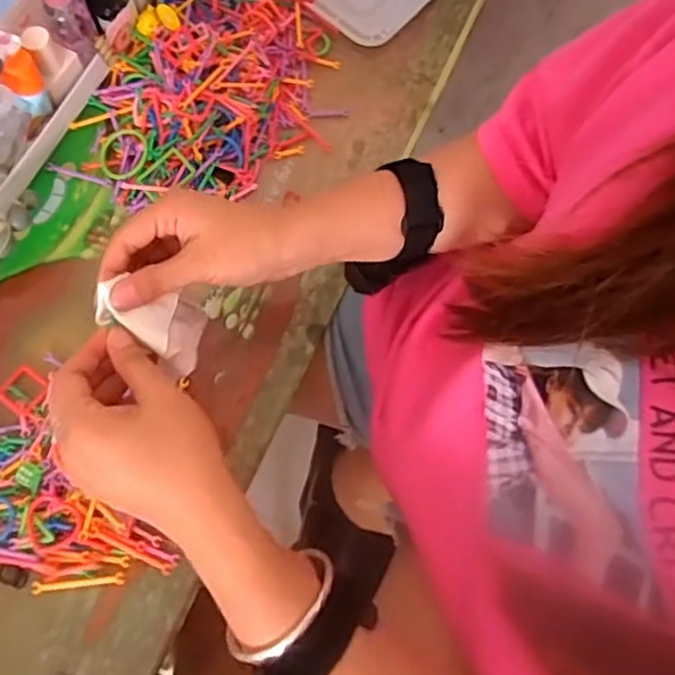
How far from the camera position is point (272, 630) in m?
0.360

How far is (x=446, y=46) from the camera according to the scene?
0.611 metres

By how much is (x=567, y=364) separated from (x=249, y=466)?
280 millimetres

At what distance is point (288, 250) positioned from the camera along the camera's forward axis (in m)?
0.407

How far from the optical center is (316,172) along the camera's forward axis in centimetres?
58.1

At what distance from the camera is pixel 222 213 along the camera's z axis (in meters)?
0.399

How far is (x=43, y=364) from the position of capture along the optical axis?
0.532 m

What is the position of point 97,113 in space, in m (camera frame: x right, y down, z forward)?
(-0.225, -0.209, 0.567)

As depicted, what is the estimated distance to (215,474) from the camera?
36.6cm

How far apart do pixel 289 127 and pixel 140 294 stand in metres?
0.263

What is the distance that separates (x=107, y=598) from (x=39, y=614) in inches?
1.95

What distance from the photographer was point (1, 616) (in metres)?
0.506

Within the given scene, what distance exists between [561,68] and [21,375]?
452 mm

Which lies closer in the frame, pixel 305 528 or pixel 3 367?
pixel 3 367

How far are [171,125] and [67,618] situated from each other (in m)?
0.384

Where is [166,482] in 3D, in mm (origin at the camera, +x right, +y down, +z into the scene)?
(-90, 68, 357)

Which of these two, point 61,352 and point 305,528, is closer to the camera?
point 61,352

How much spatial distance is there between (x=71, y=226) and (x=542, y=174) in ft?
1.275

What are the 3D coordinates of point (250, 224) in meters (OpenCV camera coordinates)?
(-0.055, -0.072, 0.399)

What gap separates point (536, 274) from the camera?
13.51 inches
